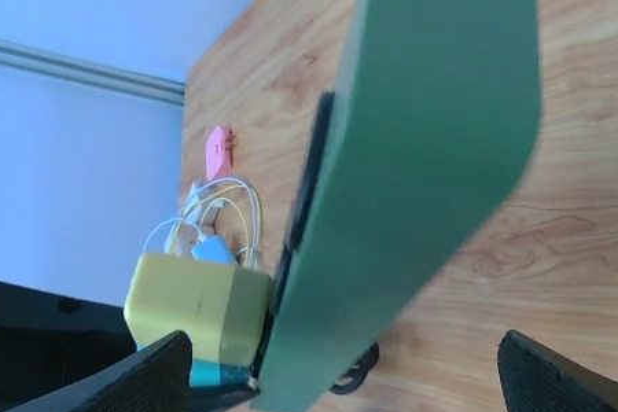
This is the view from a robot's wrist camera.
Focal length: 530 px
Prompt: how much distance between gripper fingers and the green power strip @ (426, 151)
(in cm)
Response: The separation between the fingertips and the green power strip @ (426, 151) measures 8.6 centimeters.

